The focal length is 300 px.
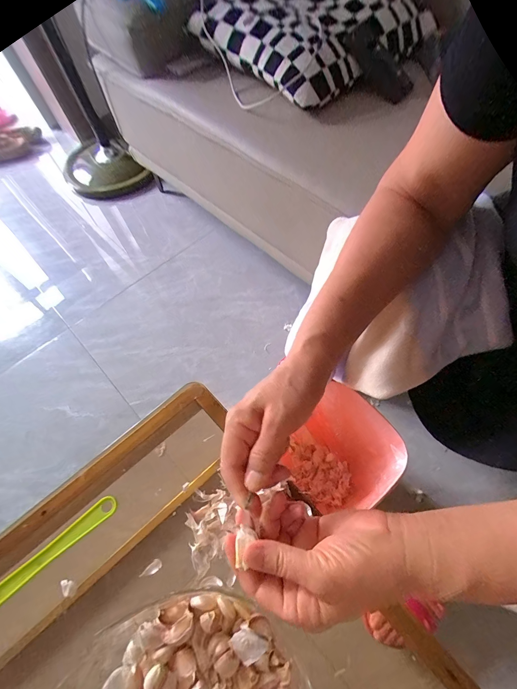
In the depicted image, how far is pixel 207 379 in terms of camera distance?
82.7 centimetres

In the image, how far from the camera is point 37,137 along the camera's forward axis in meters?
1.58

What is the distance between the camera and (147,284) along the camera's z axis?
1048 mm

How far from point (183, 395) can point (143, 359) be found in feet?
1.85

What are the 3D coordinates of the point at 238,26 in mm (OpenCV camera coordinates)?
(-40, -650, 703)

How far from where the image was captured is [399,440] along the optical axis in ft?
1.49

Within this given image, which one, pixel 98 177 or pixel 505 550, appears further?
pixel 98 177

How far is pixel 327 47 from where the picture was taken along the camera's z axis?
0.66m

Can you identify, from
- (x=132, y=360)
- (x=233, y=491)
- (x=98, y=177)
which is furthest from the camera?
(x=98, y=177)

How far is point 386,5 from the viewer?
710 millimetres

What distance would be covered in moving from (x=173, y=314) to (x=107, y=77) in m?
0.64

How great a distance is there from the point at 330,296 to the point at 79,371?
0.85 m

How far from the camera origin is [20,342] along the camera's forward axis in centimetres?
92.6

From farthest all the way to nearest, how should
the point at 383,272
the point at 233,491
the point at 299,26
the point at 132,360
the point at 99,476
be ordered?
the point at 132,360 > the point at 299,26 > the point at 99,476 > the point at 383,272 > the point at 233,491

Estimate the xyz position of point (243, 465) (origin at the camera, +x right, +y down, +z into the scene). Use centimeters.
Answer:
(-1.2, 10.1, 23.4)

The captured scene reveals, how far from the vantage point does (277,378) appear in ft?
0.81

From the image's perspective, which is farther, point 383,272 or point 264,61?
point 264,61

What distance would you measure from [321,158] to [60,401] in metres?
0.96

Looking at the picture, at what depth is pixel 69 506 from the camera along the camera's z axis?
1.122ft

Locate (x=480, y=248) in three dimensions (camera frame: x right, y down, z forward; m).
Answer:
(0.253, -0.104, 0.344)

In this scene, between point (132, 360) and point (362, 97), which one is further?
point (132, 360)

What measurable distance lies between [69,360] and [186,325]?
0.36m

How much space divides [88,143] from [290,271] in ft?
3.86
